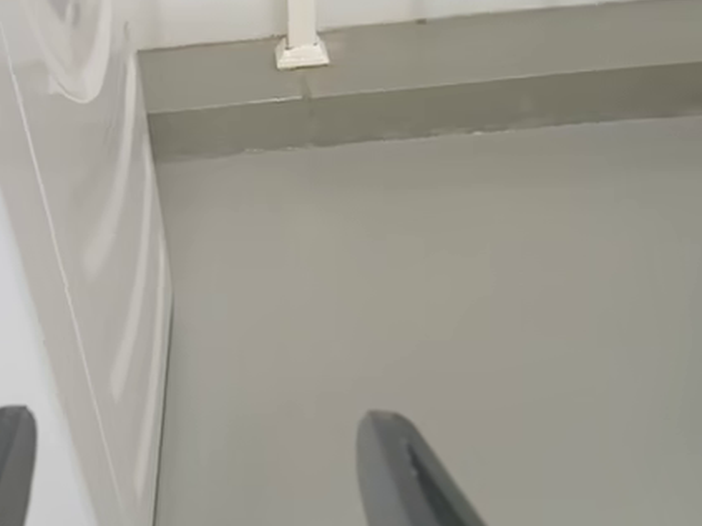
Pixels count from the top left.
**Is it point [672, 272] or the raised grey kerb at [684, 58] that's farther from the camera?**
The raised grey kerb at [684, 58] is the more distant one.

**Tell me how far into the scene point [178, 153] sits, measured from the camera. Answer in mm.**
That's 1023 mm.

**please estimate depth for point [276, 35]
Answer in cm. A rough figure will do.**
It's about 113 cm away.

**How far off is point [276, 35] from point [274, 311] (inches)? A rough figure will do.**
That's roughly 19 in.

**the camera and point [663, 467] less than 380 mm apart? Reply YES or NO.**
NO.

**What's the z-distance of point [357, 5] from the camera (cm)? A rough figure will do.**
Roughly 115 cm from the viewpoint.

